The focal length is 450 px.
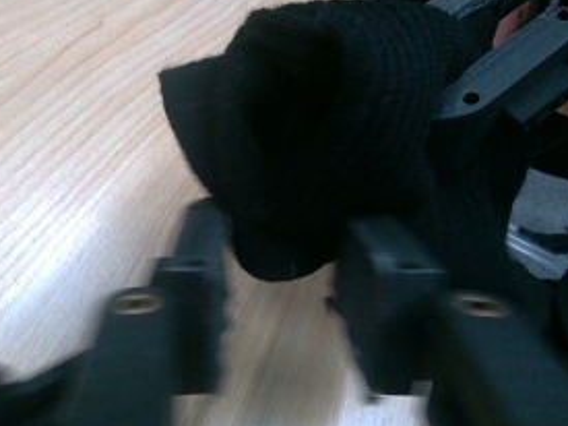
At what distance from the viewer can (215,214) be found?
9.8 centimetres

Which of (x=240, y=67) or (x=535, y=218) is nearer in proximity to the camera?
(x=240, y=67)

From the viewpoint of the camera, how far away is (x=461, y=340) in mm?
65

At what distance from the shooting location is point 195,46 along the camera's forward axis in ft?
0.930

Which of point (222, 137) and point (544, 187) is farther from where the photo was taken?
point (544, 187)

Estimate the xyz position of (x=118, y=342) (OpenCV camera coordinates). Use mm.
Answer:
(-23, 18, 60)

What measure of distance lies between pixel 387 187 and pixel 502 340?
3.7 centimetres

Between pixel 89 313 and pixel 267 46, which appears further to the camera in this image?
pixel 89 313

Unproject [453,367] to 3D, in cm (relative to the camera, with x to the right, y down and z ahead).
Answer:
(2.4, 2.2, 6.6)

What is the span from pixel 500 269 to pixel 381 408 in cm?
8.1

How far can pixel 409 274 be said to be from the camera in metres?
0.076

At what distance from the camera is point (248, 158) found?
95 millimetres

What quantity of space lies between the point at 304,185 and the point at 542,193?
167.8cm

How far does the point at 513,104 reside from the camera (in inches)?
3.61

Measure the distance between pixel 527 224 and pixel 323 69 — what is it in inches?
59.17

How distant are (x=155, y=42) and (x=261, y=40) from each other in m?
0.209

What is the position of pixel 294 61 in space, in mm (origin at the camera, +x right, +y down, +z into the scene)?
(2, -30, 89)

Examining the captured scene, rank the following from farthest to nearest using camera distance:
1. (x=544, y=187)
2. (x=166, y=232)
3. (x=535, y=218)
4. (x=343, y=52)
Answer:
1. (x=544, y=187)
2. (x=535, y=218)
3. (x=166, y=232)
4. (x=343, y=52)

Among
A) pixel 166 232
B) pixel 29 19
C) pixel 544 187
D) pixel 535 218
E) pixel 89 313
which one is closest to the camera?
pixel 89 313

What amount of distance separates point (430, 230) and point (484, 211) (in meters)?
0.014

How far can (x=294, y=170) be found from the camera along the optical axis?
3.59 inches

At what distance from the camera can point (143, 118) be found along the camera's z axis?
22.1 cm

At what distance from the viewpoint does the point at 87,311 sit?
0.146 meters
